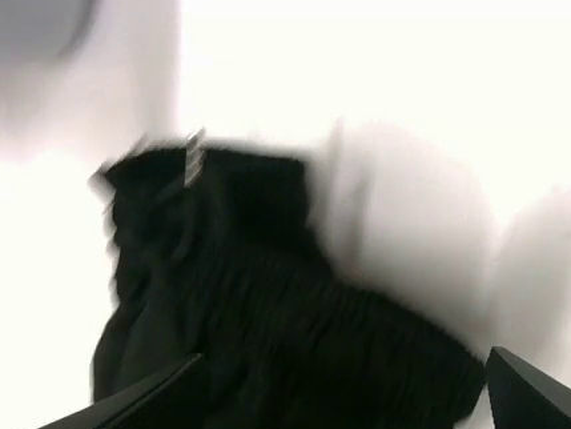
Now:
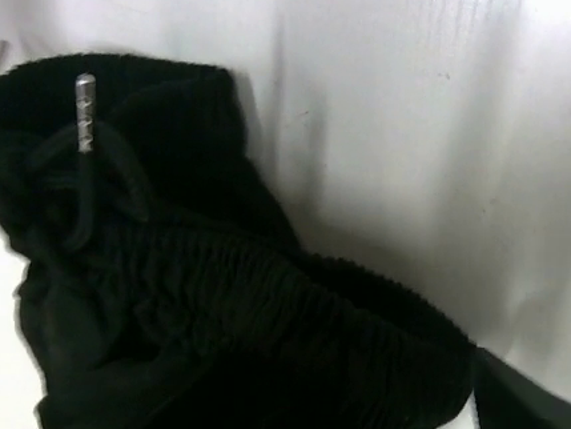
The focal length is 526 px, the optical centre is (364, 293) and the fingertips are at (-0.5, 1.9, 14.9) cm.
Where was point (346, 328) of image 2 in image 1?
[369, 325]
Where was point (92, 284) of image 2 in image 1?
[182, 299]
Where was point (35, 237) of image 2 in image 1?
[146, 256]
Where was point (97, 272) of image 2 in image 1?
[187, 290]
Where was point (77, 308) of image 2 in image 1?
[164, 324]
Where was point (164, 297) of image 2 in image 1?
[229, 311]
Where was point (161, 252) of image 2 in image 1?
[236, 269]
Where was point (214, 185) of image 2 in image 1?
[283, 238]
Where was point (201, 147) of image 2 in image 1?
[276, 210]
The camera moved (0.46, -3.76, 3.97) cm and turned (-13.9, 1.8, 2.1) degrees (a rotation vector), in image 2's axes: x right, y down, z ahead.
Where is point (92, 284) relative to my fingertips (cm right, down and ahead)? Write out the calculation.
Match in image 1: (182, 299)
Lens distortion: small
With the camera's turn undone = (182, 299) rotated by (13.9, -1.8, -2.1) degrees = (156, 176)
Disparity in y = 176 − 284 = -108 px
Pixels from centre = 176 − 293 = -117 px
Depth = (focal length × move down − pixels from centre × move ahead) / disparity = (526 × (-3.76) − (-117) × 3.97) / (-108) = (-1977.76 − (-464.49)) / (-108) = -1513.27 / (-108) = 14.0 cm
Right of the camera = (x − centre x) × depth / focal length = (92 − 364) × 14.0 / 526 = -7.2 cm
Down from the camera = (y − centre y) × depth / focal length = (284 − 293) × 14.0 / 526 = -0.2 cm
Offset = (right, down, depth) − fingertips = (-7.2, -0.2, 14.0) − (-0.5, 1.9, 14.9) = (-6.7, -2.1, -0.9) cm
Would the fingertips close on that exact spot? no
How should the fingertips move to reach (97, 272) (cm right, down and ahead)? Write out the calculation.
Match in image 1: (187, 290)
Lens distortion: small
With the camera's turn undone = (187, 290) rotated by (13.9, -1.8, -2.1) degrees = (160, 166)
Disparity in y = 166 − 272 = -106 px
Pixels from centre = 166 − 293 = -127 px
Depth = (focal length × move down − pixels from centre × move ahead) / disparity = (526 × (-3.76) − (-127) × 3.97) / (-106) = (-1977.76 − (-504.19)) / (-106) = -1473.57 / (-106) = 13.9 cm
Right of the camera = (x − centre x) × depth / focal length = (97 − 364) × 13.9 / 526 = -7.1 cm
Down from the camera = (y − centre y) × depth / focal length = (272 − 293) × 13.9 / 526 = -0.6 cm
Offset = (right, down, depth) − fingertips = (-7.1, -0.6, 13.9) − (-0.5, 1.9, 14.9) = (-6.6, -2.5, -1.0) cm
Would the fingertips close on that exact spot? no
